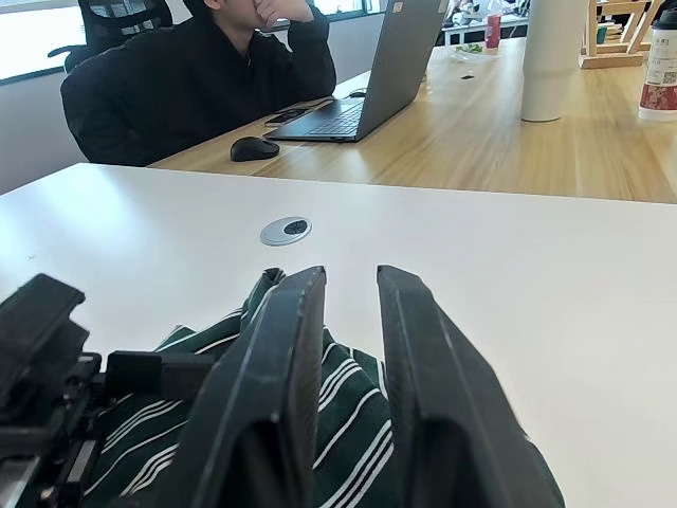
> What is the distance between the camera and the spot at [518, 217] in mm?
Depth: 318 millimetres.
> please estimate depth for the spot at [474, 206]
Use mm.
Close to 345 millimetres.
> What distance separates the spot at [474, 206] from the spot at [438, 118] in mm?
They're about 377 millimetres apart.
